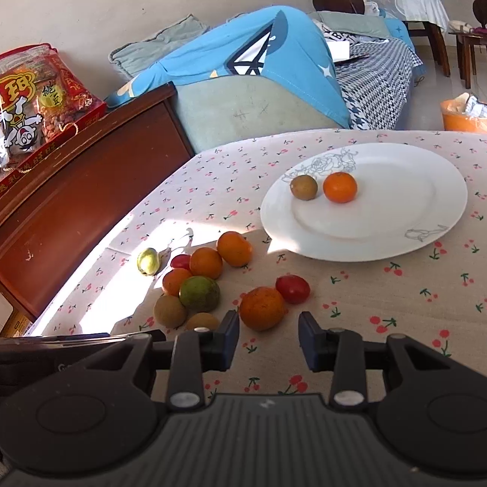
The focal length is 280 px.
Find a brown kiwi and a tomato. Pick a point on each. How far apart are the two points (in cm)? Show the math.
Brown kiwi: pixel (304, 186), depth ~ 27.4 cm
Tomato: pixel (293, 289), depth ~ 19.6 cm
Gap across the image ~ 9.4 cm
Depth gap = 27.4 - 19.6 = 7.8 cm
Straight-line distance = sqrt(gap across the image**2 + depth gap**2) = sqrt(9.4**2 + 7.8**2) = 12.2 cm
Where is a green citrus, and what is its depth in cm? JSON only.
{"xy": [199, 293], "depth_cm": 21.3}
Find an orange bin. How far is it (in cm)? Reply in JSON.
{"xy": [471, 116], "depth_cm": 50.2}
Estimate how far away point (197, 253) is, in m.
0.247
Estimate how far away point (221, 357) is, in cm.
9.1
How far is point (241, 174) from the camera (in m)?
0.405
